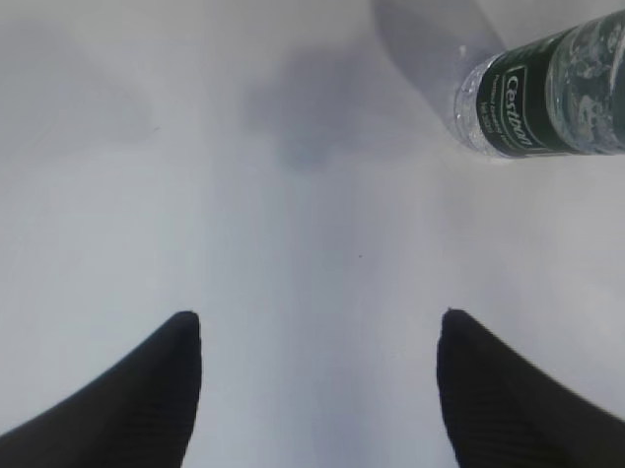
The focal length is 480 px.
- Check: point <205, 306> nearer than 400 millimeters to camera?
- Yes
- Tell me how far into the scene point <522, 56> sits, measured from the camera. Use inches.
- I'd estimate 9.3 inches.
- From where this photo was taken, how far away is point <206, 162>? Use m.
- Approximately 0.257 meters.
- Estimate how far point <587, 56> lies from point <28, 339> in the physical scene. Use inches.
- It comes to 11.3 inches.
